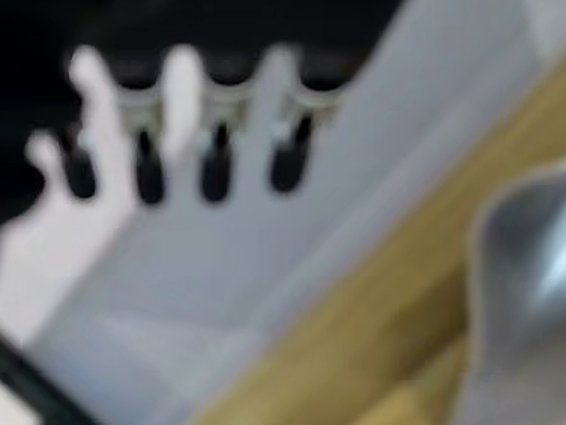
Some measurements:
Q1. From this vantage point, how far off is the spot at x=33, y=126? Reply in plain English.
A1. Along the camera's viewing axis, the spot at x=33, y=126 is 69 mm out.

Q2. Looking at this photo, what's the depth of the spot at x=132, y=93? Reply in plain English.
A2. The range from the camera to the spot at x=132, y=93 is 140 mm.

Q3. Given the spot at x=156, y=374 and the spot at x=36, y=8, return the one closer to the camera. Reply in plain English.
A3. Of the spot at x=156, y=374 and the spot at x=36, y=8, nearest the camera position is the spot at x=36, y=8.

